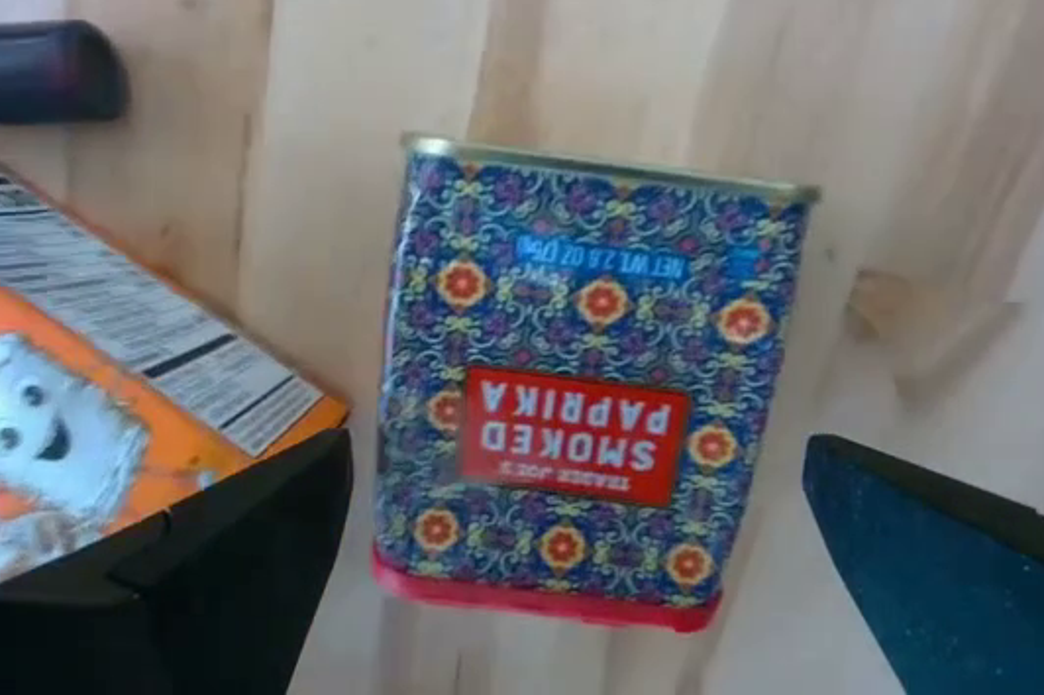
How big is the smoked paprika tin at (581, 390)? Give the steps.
Physical size ≈ 7.5 cm
Opposite edges: (552, 613), (611, 166)
Size in pixels = √((611 - 552)² + (613 - 166)²) = 451 px
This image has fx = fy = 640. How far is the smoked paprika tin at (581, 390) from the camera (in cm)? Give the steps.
Distance = focal length × physical size / size in pixels = 640 × 7.5 / 451 = 10.6 cm
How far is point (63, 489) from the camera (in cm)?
11.1
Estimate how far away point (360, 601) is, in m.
0.168
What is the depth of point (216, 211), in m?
0.141
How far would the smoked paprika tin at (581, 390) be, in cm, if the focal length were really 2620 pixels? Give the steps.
Distance = focal length × physical size / size in pixels = 2620 × 7.5 / 451 = 43.6 cm
